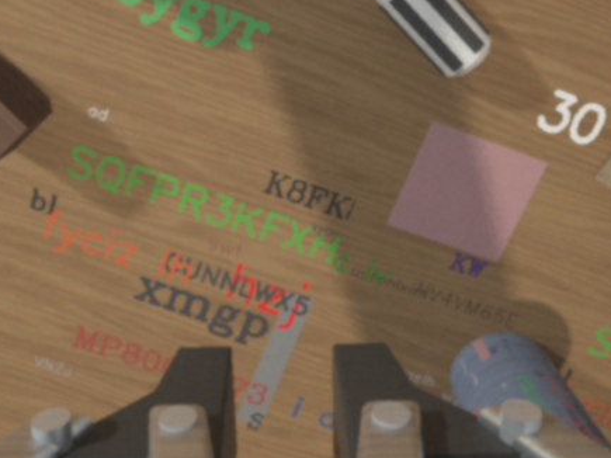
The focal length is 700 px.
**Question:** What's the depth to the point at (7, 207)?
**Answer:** 0.342 metres.

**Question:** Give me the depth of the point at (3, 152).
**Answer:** 0.295 metres.

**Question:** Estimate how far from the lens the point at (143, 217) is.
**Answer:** 0.347 metres.

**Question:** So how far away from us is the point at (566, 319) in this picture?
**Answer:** 0.378 metres.

